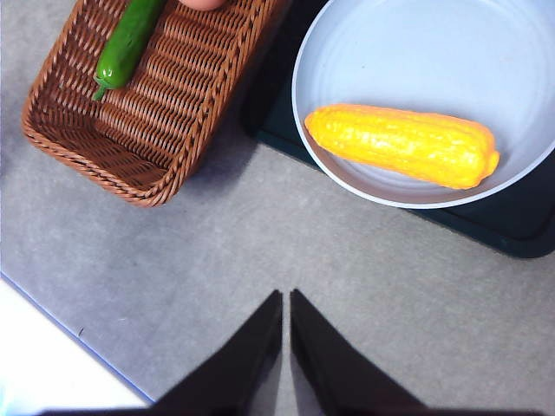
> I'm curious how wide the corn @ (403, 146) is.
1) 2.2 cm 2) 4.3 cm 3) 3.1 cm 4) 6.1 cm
2
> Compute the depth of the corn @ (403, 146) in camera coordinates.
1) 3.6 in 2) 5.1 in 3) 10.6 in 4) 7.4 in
3
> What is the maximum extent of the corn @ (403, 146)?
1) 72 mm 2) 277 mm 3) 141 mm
3
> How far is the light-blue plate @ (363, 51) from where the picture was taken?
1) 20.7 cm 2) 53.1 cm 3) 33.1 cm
3
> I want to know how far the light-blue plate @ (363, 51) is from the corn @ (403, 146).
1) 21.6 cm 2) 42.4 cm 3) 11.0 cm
3
